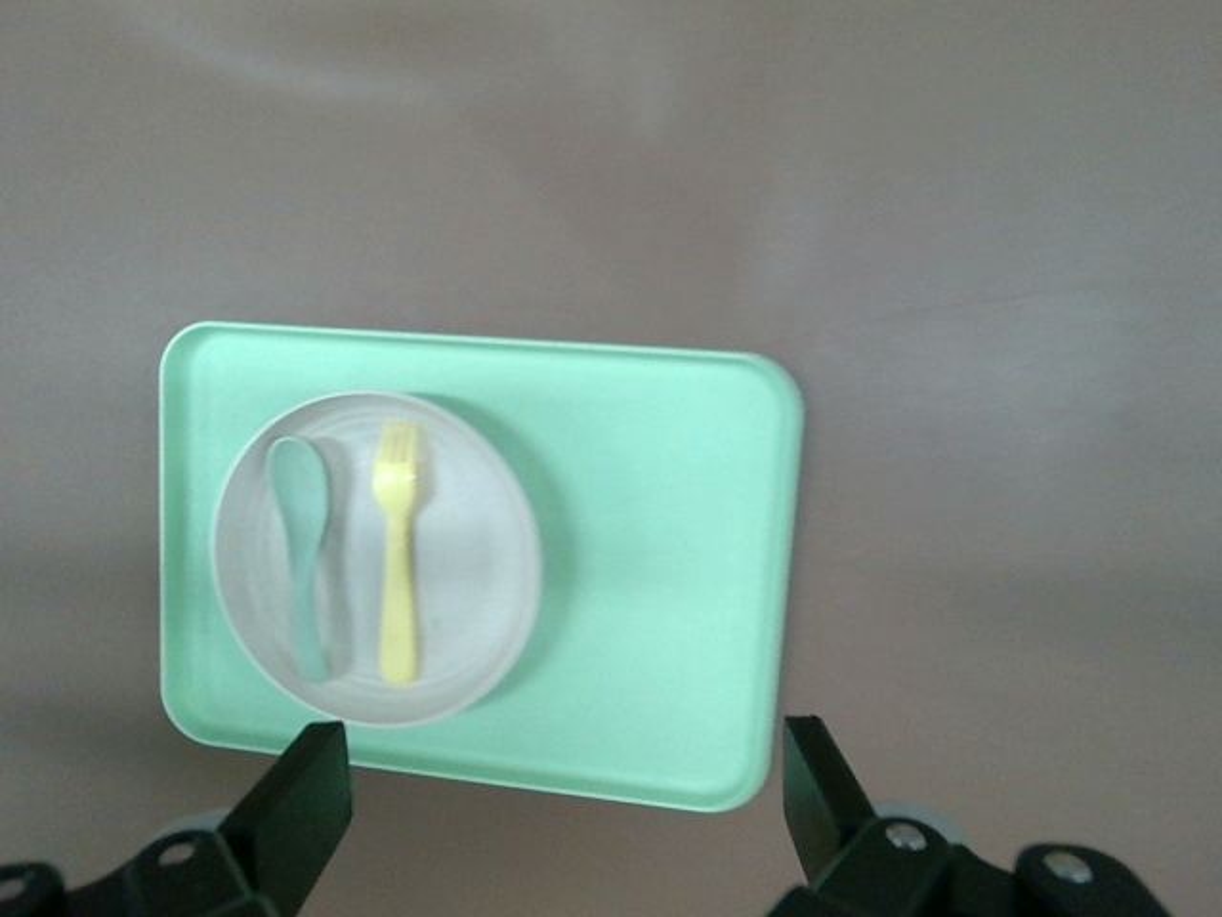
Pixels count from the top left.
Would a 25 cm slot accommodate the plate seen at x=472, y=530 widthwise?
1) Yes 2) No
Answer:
1
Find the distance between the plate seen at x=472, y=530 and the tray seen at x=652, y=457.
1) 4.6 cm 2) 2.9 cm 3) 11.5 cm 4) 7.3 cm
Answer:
3
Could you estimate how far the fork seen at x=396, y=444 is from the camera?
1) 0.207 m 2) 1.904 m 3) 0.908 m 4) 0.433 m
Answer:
4
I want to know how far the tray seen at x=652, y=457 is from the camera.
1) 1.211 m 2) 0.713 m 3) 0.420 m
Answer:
3
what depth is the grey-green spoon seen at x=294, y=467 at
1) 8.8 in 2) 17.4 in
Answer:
2
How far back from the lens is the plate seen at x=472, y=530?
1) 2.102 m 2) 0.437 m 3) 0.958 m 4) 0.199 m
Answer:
2
